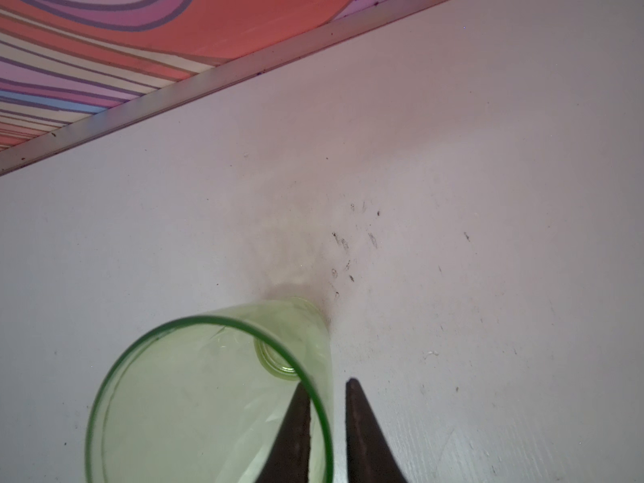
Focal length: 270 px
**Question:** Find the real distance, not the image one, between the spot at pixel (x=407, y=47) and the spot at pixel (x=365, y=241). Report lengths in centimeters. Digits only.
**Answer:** 16.0

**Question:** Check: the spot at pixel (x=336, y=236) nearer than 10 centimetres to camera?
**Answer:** No

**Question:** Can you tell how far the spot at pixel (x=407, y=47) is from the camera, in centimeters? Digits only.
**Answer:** 23.0

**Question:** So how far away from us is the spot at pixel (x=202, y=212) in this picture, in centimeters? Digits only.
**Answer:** 24.0

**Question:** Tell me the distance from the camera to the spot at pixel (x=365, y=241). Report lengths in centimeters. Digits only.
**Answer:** 22.4

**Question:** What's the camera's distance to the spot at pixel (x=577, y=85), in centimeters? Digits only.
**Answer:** 21.3

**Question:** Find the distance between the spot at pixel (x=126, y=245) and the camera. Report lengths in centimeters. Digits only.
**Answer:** 24.6

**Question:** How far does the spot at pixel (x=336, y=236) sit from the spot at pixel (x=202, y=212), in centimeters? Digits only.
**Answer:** 12.0

